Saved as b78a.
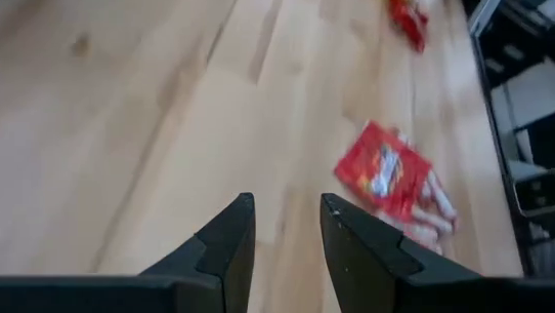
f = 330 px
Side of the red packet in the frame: right.
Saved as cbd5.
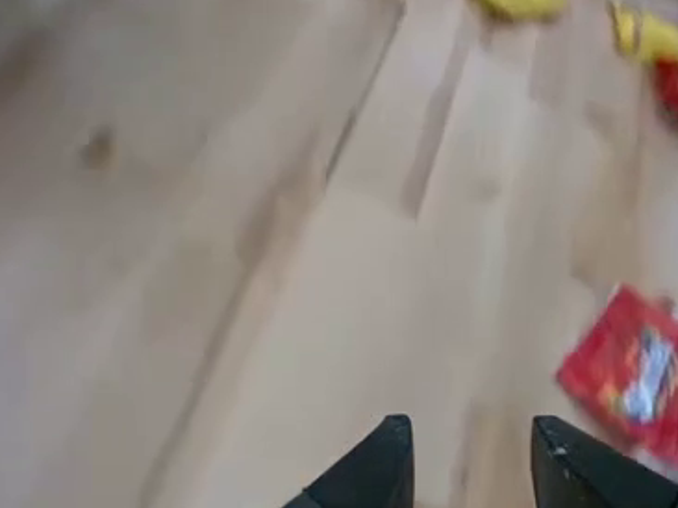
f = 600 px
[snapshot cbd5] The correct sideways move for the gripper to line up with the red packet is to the right.
